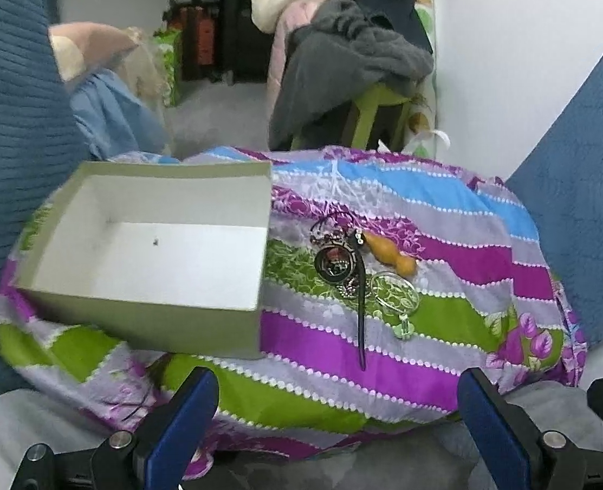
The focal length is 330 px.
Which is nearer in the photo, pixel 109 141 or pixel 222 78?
pixel 109 141

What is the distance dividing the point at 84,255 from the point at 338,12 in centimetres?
81.4

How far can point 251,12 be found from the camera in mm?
1233

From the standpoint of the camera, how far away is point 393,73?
69.7 cm

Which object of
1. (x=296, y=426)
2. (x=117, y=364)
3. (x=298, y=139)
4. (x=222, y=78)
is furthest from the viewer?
(x=222, y=78)

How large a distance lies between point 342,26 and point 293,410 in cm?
83.6

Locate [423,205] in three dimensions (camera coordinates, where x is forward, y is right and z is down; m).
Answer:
(0.485, 0.185, -0.064)

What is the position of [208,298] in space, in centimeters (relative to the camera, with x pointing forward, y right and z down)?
(36.0, -10.5, 5.8)

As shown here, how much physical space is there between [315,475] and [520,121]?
0.86 m

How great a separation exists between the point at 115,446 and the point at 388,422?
0.32m

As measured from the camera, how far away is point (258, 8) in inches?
42.01

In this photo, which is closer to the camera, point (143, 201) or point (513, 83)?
point (143, 201)

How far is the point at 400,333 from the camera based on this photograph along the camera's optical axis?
1.171ft

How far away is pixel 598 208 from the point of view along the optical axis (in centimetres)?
34.6

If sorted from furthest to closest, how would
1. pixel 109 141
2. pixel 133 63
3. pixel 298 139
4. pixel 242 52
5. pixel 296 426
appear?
pixel 242 52, pixel 298 139, pixel 133 63, pixel 109 141, pixel 296 426

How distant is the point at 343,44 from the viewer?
2.387 feet

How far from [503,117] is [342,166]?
0.43 m

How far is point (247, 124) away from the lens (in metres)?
1.34

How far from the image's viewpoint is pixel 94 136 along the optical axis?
1.443ft

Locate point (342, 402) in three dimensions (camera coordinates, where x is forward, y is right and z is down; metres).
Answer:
(0.303, 0.039, 0.155)

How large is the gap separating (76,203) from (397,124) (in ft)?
2.92

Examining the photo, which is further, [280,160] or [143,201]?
[280,160]

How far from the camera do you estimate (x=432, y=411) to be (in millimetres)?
323
